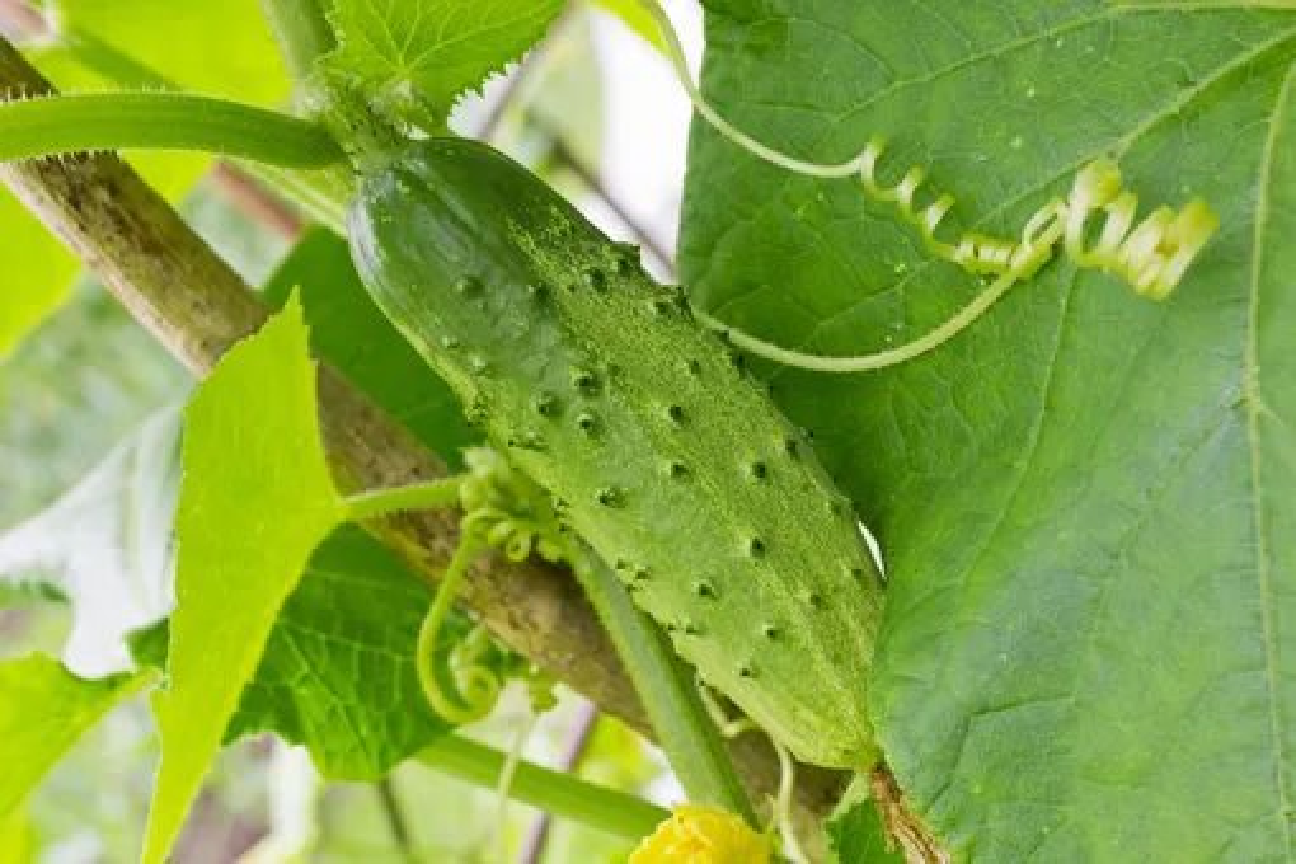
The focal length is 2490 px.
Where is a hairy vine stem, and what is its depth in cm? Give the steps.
Position in the image: (545, 789)
Endpoints: (423, 750), (656, 824)
Apparent size = √((656 - 423)² + (824 - 750)²) = 244 px
Actual size ≈ 3.9 cm
Depth = focal length × actual size / apparent size = 2490 × 3.9 / 244 = 39.8 cm
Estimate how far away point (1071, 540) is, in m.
0.296
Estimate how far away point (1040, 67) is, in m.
0.311
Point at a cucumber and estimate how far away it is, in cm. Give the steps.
Position in the image: (634, 430)
Endpoints: (395, 156), (877, 756)
Apparent size = √((877 - 395)² + (756 - 156)²) = 770 px
Actual size ≈ 9.7 cm
Depth = focal length × actual size / apparent size = 2490 × 9.7 / 770 = 31.4 cm
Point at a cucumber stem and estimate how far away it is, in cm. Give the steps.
Position in the image: (664, 692)
Endpoints: (575, 542), (758, 829)
Apparent size = √((758 - 575)² + (829 - 542)²) = 340 px
Actual size ≈ 4.6 cm
Depth = focal length × actual size / apparent size = 2490 × 4.6 / 340 = 33.7 cm
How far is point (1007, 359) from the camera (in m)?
0.309
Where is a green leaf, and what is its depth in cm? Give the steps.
Position in the image: (349, 664)
Endpoints: (329, 778), (369, 537)
Apparent size = √((369 - 329)² + (778 - 537)²) = 244 px
Actual size ≈ 3.9 cm
Depth = focal length × actual size / apparent size = 2490 × 3.9 / 244 = 39.8 cm
